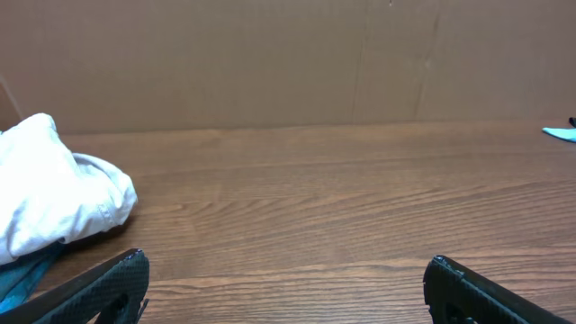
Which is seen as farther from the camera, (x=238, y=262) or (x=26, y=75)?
(x=26, y=75)

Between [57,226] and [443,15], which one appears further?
[443,15]

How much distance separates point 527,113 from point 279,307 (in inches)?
29.66

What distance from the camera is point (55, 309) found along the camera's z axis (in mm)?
59

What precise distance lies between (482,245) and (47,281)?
46.3 centimetres

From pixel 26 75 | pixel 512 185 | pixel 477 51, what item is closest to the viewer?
pixel 512 185

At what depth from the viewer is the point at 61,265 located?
300 millimetres

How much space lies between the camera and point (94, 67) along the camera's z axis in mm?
526

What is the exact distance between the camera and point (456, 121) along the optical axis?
65.8cm

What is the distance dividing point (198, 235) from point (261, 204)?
9.0 centimetres

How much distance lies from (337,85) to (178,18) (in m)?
0.317

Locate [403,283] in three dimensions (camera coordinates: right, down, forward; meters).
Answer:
(0.113, 0.120, 0.287)

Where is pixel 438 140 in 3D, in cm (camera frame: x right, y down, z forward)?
(29.4, -4.3, 57.2)

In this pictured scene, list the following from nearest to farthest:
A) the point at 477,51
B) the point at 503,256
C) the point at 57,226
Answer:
the point at 57,226 → the point at 503,256 → the point at 477,51

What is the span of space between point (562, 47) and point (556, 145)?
0.227 m

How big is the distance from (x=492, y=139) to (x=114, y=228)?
66.9 cm

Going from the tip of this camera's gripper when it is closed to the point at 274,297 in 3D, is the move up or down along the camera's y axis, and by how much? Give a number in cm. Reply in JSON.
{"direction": "down", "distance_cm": 9.2}

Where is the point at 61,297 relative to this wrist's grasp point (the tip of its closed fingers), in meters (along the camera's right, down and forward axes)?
(-0.048, -0.005, -0.033)

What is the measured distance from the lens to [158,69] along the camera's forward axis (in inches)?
21.23

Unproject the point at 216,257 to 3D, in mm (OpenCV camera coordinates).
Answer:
(-78, 102, 313)

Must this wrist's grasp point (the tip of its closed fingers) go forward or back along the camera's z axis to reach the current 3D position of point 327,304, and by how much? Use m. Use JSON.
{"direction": "forward", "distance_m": 0.171}

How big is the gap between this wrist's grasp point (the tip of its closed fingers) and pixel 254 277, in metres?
0.215

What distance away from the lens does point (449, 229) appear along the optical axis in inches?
13.99

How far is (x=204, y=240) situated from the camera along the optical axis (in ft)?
1.099

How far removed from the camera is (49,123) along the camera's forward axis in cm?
39.6

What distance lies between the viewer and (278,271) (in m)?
0.298

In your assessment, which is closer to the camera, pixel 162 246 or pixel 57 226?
pixel 57 226
